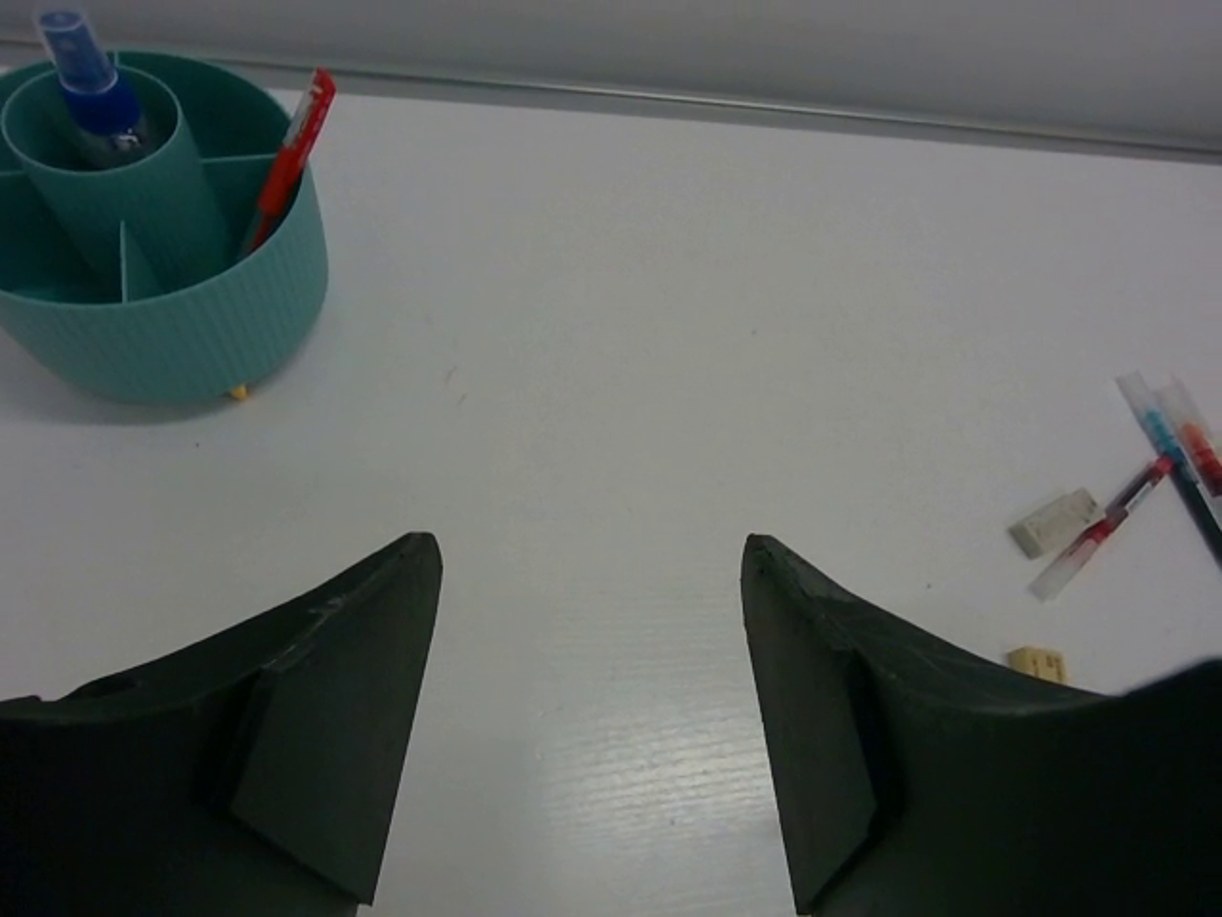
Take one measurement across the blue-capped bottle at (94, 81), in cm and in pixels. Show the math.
Actual size ≈ 2.2 cm
Edges: (63, 98), (115, 70)
Size in the image = √((115 - 63)² + (98 - 70)²) = 59 px
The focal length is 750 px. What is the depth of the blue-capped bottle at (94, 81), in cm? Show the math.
Distance from the camera = focal length × actual size / size in the image = 750 × 2.2 / 59 = 28.0 cm
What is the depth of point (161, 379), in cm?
33.2
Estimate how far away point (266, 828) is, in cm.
7.9
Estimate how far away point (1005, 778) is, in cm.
5.2
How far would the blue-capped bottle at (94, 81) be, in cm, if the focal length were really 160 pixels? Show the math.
Distance from the camera = focal length × actual size / size in the image = 160 × 2.2 / 59 = 6.0 cm
